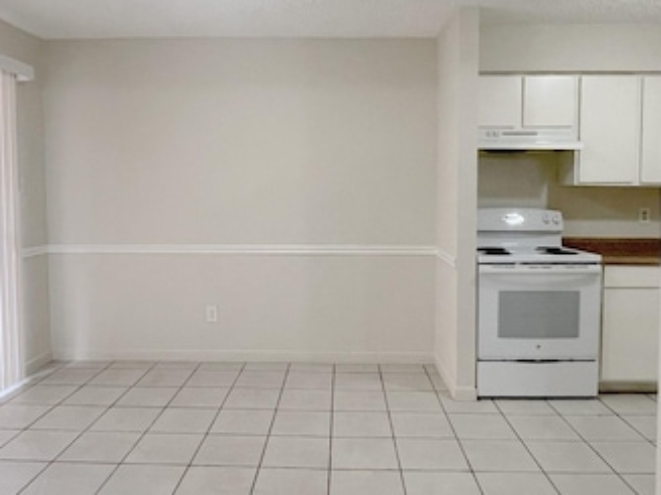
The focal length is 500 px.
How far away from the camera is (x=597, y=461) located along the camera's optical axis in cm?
258

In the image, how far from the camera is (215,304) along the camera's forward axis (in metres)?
3.86

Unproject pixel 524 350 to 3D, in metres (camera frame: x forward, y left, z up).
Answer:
(3.29, -1.24, -0.64)

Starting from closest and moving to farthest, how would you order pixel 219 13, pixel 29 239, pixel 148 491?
1. pixel 148 491
2. pixel 219 13
3. pixel 29 239

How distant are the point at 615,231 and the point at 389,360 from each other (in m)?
1.95

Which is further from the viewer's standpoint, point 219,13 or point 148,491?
point 219,13

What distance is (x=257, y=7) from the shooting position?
2.95 m

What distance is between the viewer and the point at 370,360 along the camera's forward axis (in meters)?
3.88

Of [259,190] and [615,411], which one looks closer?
[615,411]

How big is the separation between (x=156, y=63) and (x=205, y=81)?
385mm

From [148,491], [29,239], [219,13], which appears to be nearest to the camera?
[148,491]

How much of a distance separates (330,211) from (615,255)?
6.69 feet

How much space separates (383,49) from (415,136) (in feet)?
2.25

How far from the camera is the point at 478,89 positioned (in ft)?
10.4

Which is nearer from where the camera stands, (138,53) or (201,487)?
(201,487)

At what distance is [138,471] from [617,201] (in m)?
3.59

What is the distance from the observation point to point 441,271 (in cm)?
365

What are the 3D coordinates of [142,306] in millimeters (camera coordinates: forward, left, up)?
(3883, 1438, -426)

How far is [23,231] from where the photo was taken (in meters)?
3.54

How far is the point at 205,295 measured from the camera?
386 centimetres

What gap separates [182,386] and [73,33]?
2621mm

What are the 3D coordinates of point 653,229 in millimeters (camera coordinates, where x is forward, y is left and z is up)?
(3753, -2408, 156)

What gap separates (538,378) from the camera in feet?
10.9
